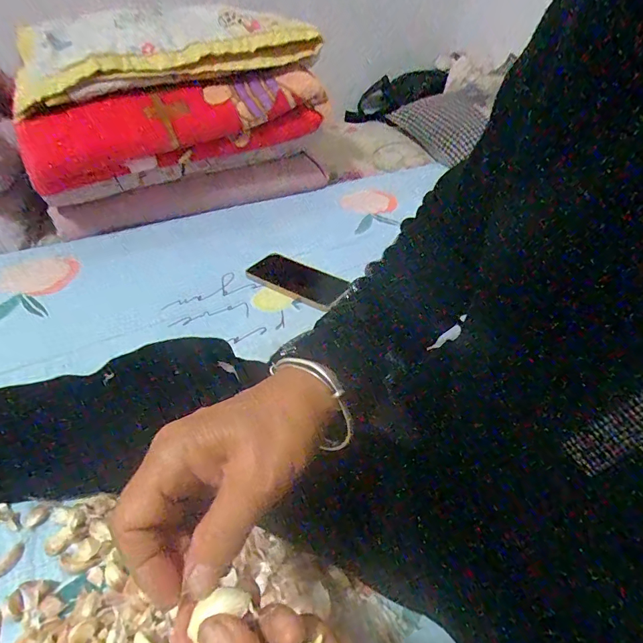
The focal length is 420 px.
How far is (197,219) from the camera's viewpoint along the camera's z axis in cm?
83.2

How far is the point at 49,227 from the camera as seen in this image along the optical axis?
0.80 metres

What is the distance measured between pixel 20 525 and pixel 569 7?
1.849ft

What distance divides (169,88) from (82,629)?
0.75 m

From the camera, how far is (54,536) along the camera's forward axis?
381mm

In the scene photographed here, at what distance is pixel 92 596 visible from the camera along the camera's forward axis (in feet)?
1.14

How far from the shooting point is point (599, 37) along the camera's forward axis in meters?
0.22

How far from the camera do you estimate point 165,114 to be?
69.9 centimetres

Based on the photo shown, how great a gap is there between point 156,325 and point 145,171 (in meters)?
0.33

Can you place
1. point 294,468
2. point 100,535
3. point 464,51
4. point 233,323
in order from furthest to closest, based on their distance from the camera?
1. point 464,51
2. point 233,323
3. point 100,535
4. point 294,468

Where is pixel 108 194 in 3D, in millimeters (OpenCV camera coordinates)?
(-405, -241, 805)

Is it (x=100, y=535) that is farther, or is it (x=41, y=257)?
(x=41, y=257)

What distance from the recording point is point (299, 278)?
0.69m

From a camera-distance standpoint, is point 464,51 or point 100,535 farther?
point 464,51

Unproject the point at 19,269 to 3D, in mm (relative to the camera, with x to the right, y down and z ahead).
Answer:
(-499, -86, 701)

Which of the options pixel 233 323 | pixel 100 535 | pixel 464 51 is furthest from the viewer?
pixel 464 51

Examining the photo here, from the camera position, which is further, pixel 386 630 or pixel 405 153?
pixel 405 153

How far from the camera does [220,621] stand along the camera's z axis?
17.5 centimetres

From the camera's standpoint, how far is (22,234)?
0.79 meters

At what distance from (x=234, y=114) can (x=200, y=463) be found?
0.79 meters

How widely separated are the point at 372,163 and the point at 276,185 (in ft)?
0.95

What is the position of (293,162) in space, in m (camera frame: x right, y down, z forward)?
(-0.066, -0.376, 1.002)

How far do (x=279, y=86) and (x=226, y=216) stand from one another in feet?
0.88
